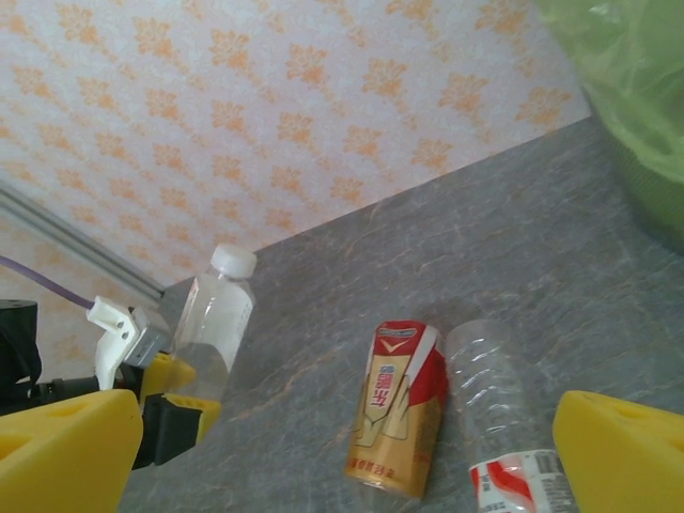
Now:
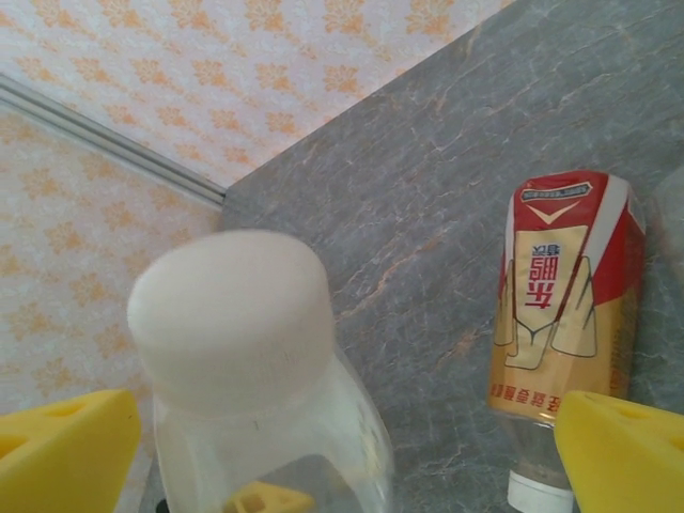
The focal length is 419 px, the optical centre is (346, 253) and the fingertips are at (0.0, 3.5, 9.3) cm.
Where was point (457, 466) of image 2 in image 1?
out of view
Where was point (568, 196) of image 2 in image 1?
[403, 335]
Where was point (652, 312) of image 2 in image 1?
[453, 415]
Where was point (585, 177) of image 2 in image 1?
[414, 325]
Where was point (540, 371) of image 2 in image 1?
[373, 448]
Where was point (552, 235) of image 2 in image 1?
[391, 360]
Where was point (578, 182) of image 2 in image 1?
[410, 327]
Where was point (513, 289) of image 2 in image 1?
[366, 393]
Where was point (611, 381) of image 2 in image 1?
[414, 456]
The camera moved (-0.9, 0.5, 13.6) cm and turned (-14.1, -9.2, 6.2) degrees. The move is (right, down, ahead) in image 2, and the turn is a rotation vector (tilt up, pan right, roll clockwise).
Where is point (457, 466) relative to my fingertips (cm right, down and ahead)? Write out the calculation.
Same point in image 1: out of view, so can't triangulate
Depth ≈ 28.4 cm
Right of the camera ≈ 7.6 cm
Down from the camera ≈ 14.6 cm
From the fingertips = (right, down, depth) - fingertips = (7.6, 14.6, 28.4) - (0.0, 3.5, 9.3) = (7.6, 11.1, 19.1) cm
If I closed now, would that point be between the fingertips? no
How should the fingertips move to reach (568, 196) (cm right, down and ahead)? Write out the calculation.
Same point in image 1: (403, 335)
Lens distortion: small
Without the rotation = (403, 335) rotated by (14.1, 9.2, -6.2) degrees = (476, 221)
Disparity in x = 476 - 568 = -92 px
Pixels from centre = 476 - 346 = 130 px
Depth = (focal length · move right - pixels from centre · move ahead) / disparity = (419 · (-0.9) - 130 · 13.6) / (-92) = (-377.1 - 1768) / (-92) = -2145.1 / (-92) = 23.3 cm
Right of the camera = (x - centre x) · depth / focal length = (568 - 346) · 23.3 / 419 = 12.3 cm
Down from the camera = (y - centre y) · depth / focal length = (196 - 253) · 23.3 / 419 = -3.2 cm
From the fingertips = (right, down, depth) - fingertips = (12.3, -3.2, 23.3) - (0.0, 3.5, 9.3) = (12.3, -6.7, 14.0) cm
If I closed now, would that point be between the fingertips? no
